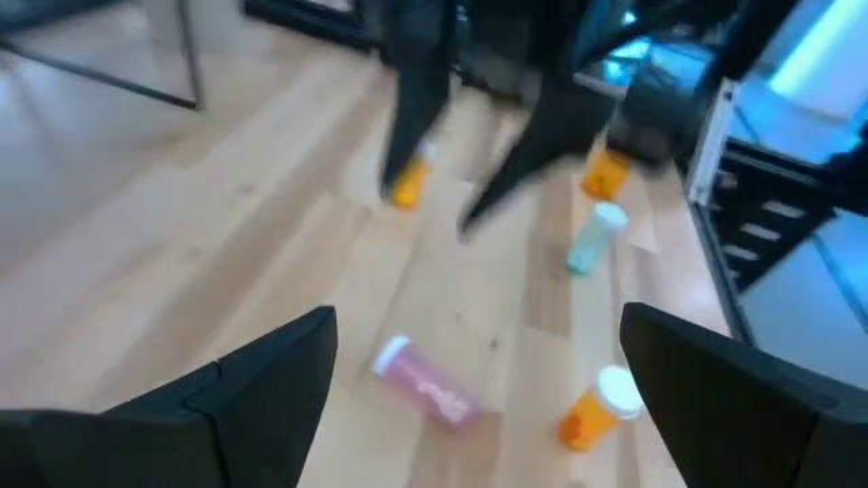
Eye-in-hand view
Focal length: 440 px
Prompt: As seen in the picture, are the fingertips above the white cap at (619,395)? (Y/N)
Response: Y.

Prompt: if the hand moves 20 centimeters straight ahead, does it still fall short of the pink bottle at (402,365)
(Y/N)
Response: N.

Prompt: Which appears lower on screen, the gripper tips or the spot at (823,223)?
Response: The gripper tips.

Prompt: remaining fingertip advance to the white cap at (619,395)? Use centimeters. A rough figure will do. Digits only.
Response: 9

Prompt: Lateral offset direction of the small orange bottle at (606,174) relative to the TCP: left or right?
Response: right

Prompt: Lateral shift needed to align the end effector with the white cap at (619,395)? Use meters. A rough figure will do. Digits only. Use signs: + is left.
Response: -0.08

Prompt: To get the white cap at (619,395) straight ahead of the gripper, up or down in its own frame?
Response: down

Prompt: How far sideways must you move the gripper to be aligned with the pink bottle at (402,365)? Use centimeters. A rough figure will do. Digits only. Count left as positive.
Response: 3

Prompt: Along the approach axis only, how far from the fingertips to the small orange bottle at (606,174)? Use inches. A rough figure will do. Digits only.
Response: 14

